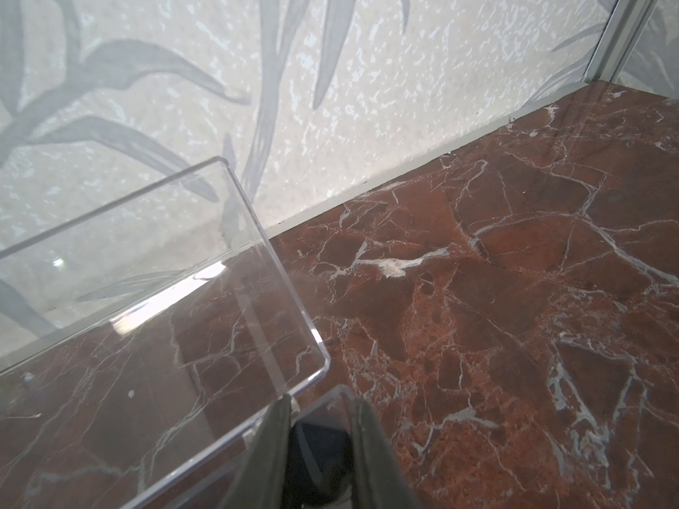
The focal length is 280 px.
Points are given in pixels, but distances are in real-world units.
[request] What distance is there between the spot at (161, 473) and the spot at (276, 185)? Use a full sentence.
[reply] distance from the spot at (161, 473) to the spot at (276, 185) is roughly 25.4 cm
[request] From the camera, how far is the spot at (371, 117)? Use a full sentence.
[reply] The range from the camera to the spot at (371, 117) is 33.6 cm.
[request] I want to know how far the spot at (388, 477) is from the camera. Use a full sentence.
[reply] In camera coordinates, the spot at (388, 477) has a depth of 6.3 cm.
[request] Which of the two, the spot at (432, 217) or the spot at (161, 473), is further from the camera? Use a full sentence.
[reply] In terms of distance to the camera, between the spot at (432, 217) and the spot at (161, 473) the larger belongs to the spot at (432, 217).
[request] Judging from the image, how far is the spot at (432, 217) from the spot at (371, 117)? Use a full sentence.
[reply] distance from the spot at (432, 217) to the spot at (371, 117) is roughly 13.3 cm
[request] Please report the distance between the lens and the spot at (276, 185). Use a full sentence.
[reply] The distance between the camera and the spot at (276, 185) comes out to 31.9 cm.
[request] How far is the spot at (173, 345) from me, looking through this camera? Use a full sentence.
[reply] The camera is separated from the spot at (173, 345) by 23.4 cm.
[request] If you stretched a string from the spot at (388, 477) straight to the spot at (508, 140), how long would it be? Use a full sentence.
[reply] In the real scene, the spot at (388, 477) and the spot at (508, 140) are separated by 40.6 cm, point to point.
